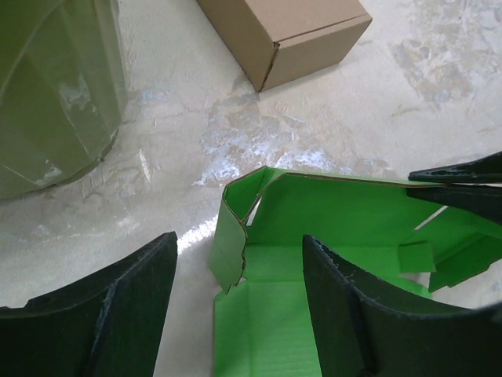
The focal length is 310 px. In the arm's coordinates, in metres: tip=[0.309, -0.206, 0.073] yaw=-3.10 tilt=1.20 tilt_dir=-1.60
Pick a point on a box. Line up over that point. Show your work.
Box: pixel (281, 41)
Spot straight below the gripper: (239, 241)
Gap right in the picture ≈ 0.027 m
Gap up in the picture ≈ 0.137 m
Picture right, in the arm's axes = (cos(yaw), sin(yaw)) = (cos(-3.10), sin(-3.10)) = (-0.999, -0.042)
Picture up, in the arm's axes = (-sin(yaw), cos(yaw)) = (0.042, -0.999)
Move = gap right * picture right + gap up * picture up = 0.027 * (-0.999, -0.042) + 0.137 * (0.042, -0.999) = (-0.021, -0.138) m
New position = tip + move = (0.309, -0.206) + (-0.021, -0.138) = (0.288, -0.344) m
Length of the move = sqrt((-0.021)^2 + (-0.138)^2) = 0.140 m
Already lined up (within 0.02 m)? 0.140 >= 0.02, so no
